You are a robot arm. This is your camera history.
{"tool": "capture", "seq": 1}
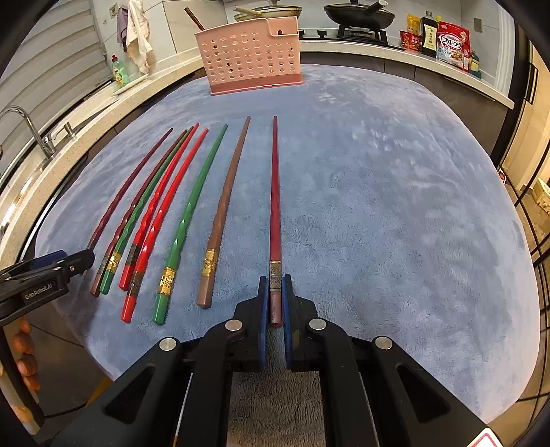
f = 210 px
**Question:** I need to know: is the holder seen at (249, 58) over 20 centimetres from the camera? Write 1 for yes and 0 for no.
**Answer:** 1

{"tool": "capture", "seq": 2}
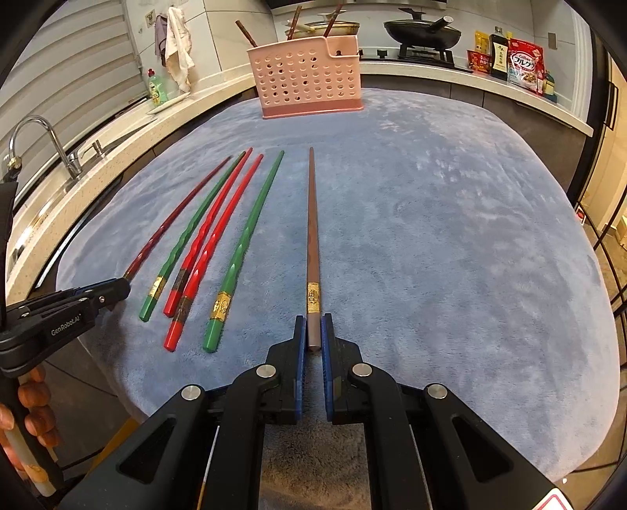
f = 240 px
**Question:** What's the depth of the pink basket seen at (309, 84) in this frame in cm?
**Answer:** 32.7

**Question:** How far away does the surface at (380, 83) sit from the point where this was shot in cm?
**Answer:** 60.4

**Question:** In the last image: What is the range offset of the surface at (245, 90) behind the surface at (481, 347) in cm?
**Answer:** 55.0

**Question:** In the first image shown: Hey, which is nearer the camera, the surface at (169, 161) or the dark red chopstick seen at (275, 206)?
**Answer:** dark red chopstick seen at (275, 206)

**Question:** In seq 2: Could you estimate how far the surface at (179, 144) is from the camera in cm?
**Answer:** 39.4

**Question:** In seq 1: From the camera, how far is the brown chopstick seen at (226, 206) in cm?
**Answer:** 16.7

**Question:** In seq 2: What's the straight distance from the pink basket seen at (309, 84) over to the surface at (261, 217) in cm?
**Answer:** 29.2

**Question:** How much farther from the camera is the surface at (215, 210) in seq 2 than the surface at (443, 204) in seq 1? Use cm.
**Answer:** 6.9

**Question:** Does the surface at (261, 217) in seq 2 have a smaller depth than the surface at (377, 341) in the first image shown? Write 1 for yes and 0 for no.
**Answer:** 0

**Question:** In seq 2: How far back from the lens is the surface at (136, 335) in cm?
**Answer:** 14.3

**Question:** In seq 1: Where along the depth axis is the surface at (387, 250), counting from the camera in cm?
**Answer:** 12.9

